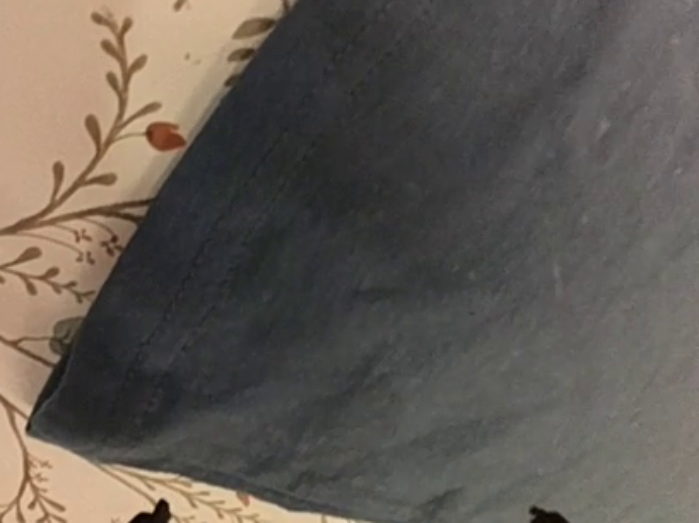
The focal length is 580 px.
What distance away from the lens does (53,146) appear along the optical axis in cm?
9.1

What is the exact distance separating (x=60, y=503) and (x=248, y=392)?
0.059 metres

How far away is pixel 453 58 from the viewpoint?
104 mm

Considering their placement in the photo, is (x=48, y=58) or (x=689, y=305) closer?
(x=48, y=58)

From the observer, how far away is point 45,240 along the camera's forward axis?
0.320 feet

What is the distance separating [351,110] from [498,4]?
36 millimetres

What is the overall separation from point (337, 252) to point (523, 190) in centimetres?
4.2

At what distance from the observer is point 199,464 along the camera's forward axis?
128mm

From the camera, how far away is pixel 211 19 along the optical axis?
0.090 m

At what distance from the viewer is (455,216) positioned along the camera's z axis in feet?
0.388

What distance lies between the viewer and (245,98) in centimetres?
9.6

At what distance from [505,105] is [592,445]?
116 mm

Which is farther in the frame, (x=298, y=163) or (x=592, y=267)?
(x=592, y=267)

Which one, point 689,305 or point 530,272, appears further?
point 689,305

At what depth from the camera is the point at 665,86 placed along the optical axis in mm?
120

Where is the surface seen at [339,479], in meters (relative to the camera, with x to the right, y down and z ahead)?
(-0.003, 0.056, 0.142)

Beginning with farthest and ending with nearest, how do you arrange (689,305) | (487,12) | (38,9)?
(689,305) > (487,12) > (38,9)

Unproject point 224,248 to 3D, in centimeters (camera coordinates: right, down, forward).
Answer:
(-2.3, -0.2, 10.7)

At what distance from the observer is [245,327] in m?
0.115

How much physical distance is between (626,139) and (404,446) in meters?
0.093

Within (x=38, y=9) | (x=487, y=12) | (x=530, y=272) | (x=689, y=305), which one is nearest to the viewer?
(x=38, y=9)

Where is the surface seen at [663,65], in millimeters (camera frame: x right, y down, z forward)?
(73, -45, 117)
